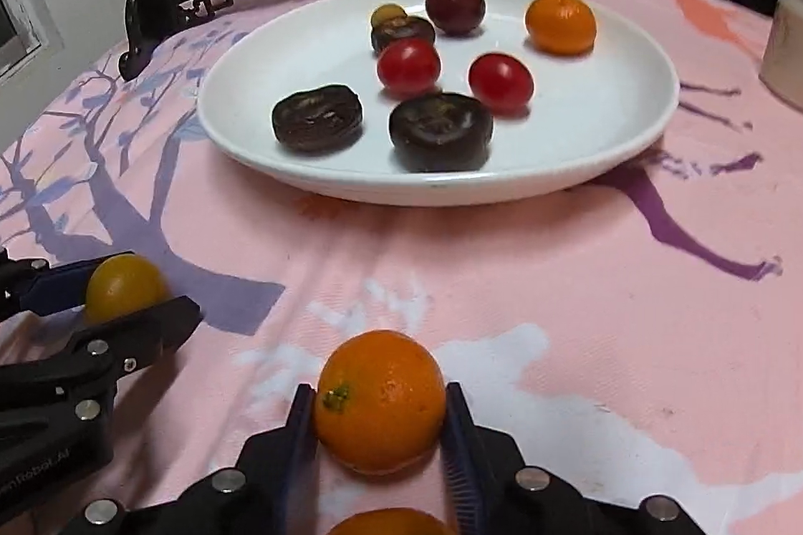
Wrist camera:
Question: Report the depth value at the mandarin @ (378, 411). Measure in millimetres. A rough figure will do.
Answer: about 103 mm

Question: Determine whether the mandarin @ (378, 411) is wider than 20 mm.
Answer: yes

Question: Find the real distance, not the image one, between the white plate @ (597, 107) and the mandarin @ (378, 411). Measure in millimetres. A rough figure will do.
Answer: about 190 mm

